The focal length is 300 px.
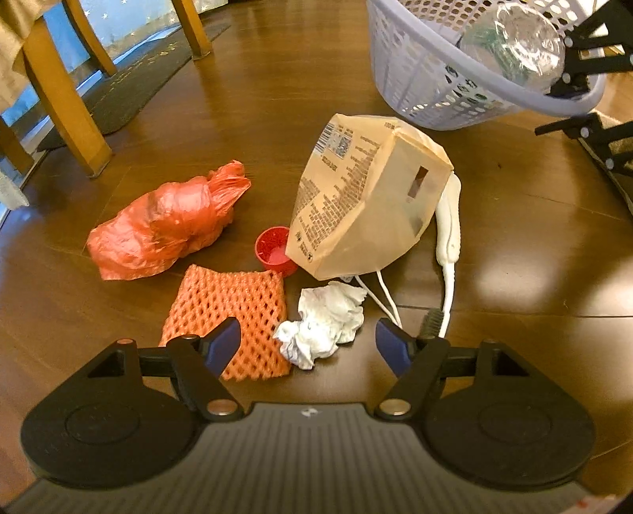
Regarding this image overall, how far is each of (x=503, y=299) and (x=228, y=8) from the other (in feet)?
4.077

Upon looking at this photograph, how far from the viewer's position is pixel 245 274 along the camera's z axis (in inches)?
8.82

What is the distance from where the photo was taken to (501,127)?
1.056 feet

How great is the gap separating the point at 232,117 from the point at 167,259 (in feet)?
0.793

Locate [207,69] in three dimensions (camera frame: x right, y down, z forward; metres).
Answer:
(-0.208, -0.367, 0.475)

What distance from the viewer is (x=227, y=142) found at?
0.337 m

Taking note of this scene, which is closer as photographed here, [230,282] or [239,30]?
[230,282]

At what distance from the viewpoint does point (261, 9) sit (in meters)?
0.722

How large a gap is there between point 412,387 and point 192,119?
439mm

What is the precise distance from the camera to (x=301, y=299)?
20.5 centimetres

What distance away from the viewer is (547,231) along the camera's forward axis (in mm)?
239

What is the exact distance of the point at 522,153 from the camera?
0.968 ft

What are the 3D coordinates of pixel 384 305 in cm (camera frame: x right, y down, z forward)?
(5.7, 4.1, 22.2)

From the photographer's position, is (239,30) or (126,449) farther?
(239,30)

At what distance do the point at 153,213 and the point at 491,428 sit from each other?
239 mm

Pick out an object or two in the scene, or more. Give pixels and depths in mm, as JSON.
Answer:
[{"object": "crumpled white tissue", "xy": [323, 326], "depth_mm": 194}, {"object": "dark mat", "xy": [131, 87], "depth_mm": 497}, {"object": "crumpled red plastic bag", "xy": [166, 225], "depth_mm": 210}, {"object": "tan paper-like pouch", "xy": [364, 198], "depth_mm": 146}, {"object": "dark wooden floor", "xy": [514, 245], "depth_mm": 236}, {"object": "small red bottle cap", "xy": [273, 249], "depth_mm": 245}]

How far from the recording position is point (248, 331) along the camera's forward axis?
0.664 ft
